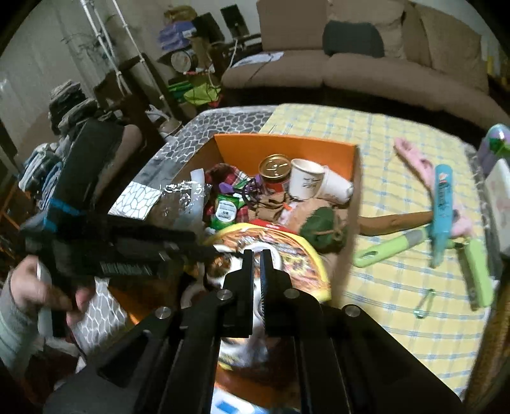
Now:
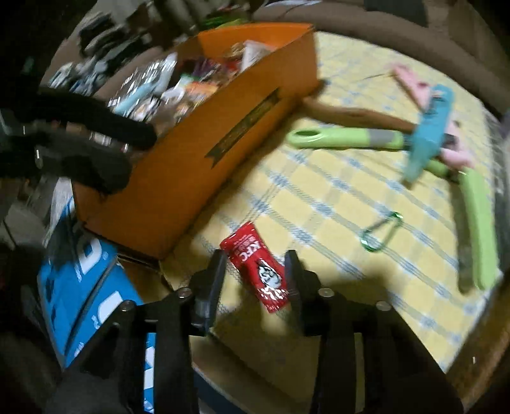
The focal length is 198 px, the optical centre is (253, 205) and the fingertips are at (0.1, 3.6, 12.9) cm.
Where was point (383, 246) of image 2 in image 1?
[427, 312]
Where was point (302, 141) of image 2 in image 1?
[368, 262]
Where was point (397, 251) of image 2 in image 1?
[435, 311]
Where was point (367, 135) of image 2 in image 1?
[406, 241]
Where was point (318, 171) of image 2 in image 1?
[383, 282]
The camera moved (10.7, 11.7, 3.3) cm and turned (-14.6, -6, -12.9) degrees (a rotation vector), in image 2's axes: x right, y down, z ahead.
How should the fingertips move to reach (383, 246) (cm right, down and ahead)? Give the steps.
Same point in image 1: (427, 312)
Lens distortion: too large to triangulate
Depth by eye ≈ 13.2 cm
Right of the camera ≈ 10.5 cm
Down from the camera ≈ 3.3 cm
From the fingertips = (right, down, depth) - fingertips = (10.5, 3.3, 13.2) - (0.1, 3.6, 12.9) = (10.4, -0.3, 0.3) cm
Between the fingers? no
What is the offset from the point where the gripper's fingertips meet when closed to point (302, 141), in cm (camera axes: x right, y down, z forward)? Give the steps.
Same point in image 1: (368, 262)
Lens distortion: too large to triangulate
Depth by eye ≈ 18.4 cm
Right of the camera ≈ 4.9 cm
Down from the camera ≈ -6.4 cm
From the fingertips = (right, down, depth) - fingertips = (4.9, -6.4, 18.4) - (0.1, 3.6, 12.9) = (4.8, -10.0, 5.5) cm
Between the fingers? no
